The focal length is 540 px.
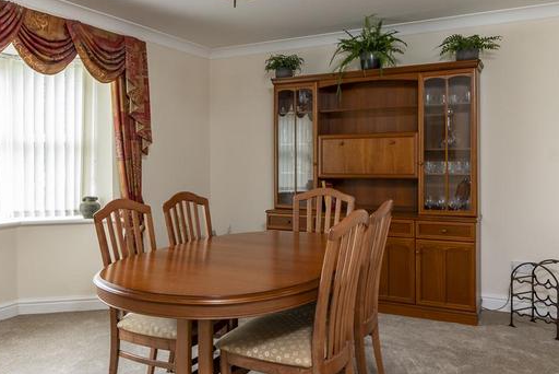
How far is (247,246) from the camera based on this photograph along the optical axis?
128 inches

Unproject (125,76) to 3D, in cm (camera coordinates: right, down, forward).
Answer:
(-138, -99, 462)

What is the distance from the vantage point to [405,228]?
15.2 feet

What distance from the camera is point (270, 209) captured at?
5.66 m

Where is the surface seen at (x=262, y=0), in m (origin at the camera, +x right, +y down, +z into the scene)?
(-0.14, -1.45, 4.10)

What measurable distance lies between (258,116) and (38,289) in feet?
8.93

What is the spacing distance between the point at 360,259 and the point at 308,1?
244cm

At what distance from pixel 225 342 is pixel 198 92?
3.75 meters

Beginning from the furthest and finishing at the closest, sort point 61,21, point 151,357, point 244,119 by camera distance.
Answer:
point 244,119 → point 61,21 → point 151,357

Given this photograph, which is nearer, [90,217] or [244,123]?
[90,217]

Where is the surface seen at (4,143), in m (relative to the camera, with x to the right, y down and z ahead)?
(-2.28, -0.36, 4.28)

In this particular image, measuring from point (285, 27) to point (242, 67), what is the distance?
3.09 feet

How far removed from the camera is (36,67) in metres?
3.83

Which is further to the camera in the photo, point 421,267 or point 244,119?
point 244,119

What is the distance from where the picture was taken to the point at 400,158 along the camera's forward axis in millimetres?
4740

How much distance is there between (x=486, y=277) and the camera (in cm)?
491

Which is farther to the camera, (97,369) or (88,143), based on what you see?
(88,143)

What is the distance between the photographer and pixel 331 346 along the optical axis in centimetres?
238

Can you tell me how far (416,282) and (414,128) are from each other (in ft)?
4.38

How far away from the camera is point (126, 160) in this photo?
182 inches

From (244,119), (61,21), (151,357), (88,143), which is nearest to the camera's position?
(151,357)

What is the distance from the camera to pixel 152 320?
105 inches

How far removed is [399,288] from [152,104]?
276cm
